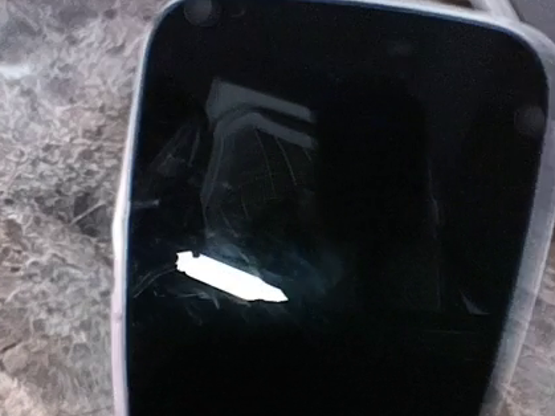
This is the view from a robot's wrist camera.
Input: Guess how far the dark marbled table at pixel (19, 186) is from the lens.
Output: 9.8 cm
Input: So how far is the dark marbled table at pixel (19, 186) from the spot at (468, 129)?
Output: 9.8 cm
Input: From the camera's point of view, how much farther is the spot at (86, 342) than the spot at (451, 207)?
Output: 2.8 cm
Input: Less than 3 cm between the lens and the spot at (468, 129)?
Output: No
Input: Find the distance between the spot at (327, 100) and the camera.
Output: 7.1 cm
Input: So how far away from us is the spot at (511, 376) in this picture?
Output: 8.6 cm
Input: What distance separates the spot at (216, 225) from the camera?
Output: 7.8 cm
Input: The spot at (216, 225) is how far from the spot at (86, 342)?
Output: 5.0 cm
